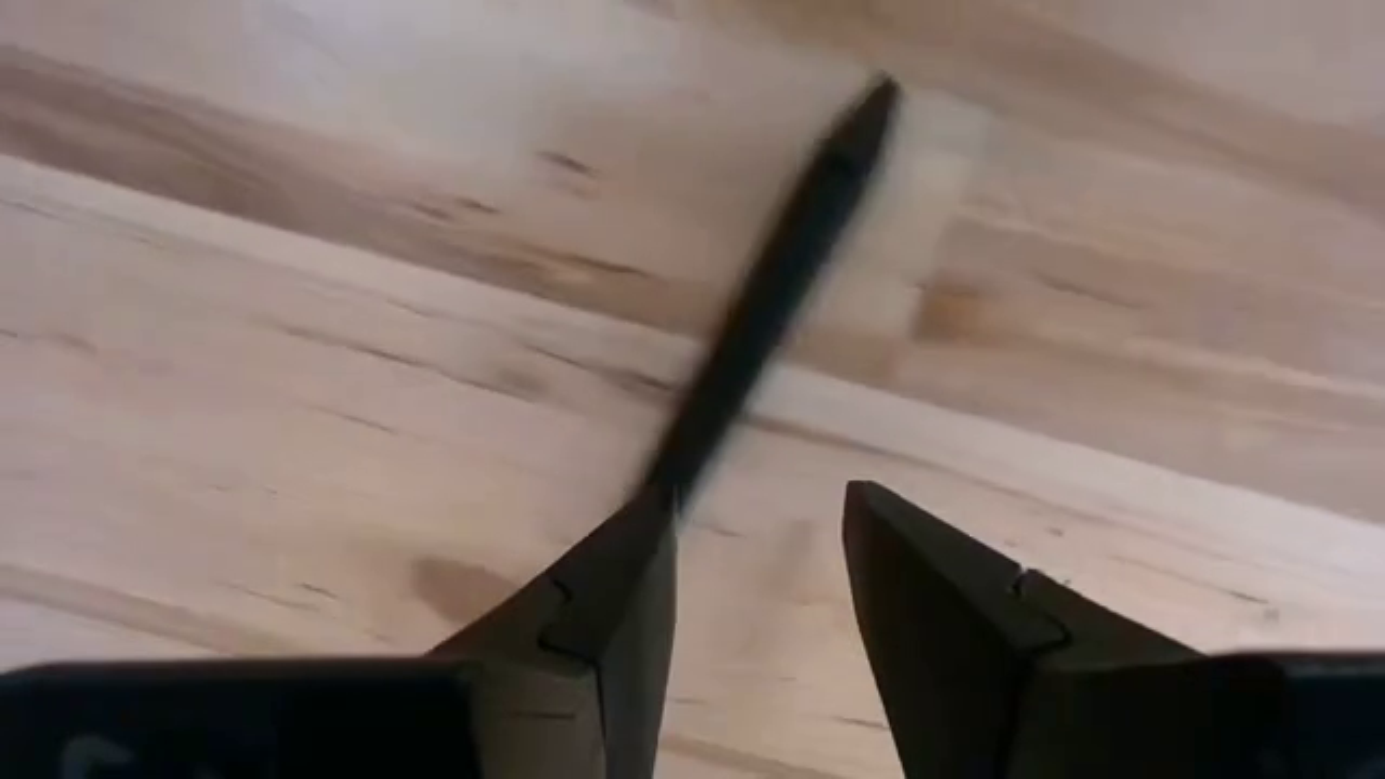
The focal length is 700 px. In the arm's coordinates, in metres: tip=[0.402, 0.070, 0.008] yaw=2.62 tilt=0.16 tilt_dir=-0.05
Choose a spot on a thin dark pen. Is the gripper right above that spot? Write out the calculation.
Thin dark pen: at (814, 217)
Spot straight below the gripper: (778, 466)
Error right in the image ≈ 0.004 m
Error up in the image ≈ 0.043 m
Image right, in the arm's axes = (cos(yaw), sin(yaw)) = (cos(2.62), sin(2.62)) = (-0.867, 0.498)
Image up, in the arm's axes = (-sin(yaw), cos(yaw)) = (-0.498, -0.867)
Move = error right * image right + error up * image up = 0.004 * (-0.867, 0.498) + 0.043 * (-0.498, -0.867) = (-0.025, -0.035) m
Goal = tip + move = (0.402, 0.070) + (-0.025, -0.035) = (0.377, 0.035) m
Distance to move = sqrt((-0.025)^2 + (-0.035)^2) = 0.043 m
Lined up (within 0.02 m)? 0.043 >= 0.02, so no
